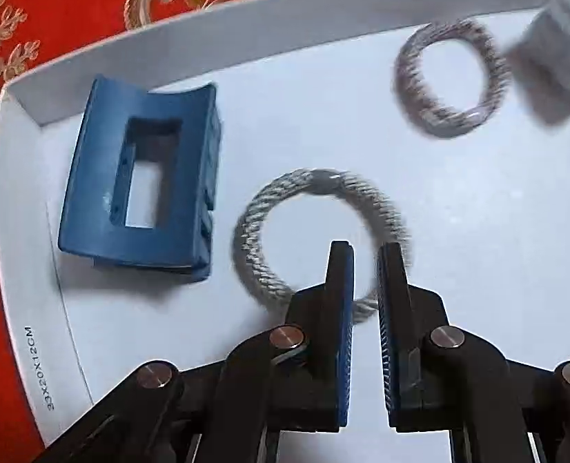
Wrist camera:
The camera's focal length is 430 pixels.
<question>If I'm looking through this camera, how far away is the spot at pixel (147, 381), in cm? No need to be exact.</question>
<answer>8 cm</answer>
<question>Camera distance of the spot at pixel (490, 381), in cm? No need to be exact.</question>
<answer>7 cm</answer>
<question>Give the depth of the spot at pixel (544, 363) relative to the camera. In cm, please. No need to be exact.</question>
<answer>15 cm</answer>
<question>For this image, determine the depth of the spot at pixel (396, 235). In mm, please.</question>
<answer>157 mm</answer>
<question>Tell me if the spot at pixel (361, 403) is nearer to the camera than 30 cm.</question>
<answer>yes</answer>
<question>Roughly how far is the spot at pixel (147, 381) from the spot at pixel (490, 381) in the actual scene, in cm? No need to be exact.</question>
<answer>6 cm</answer>
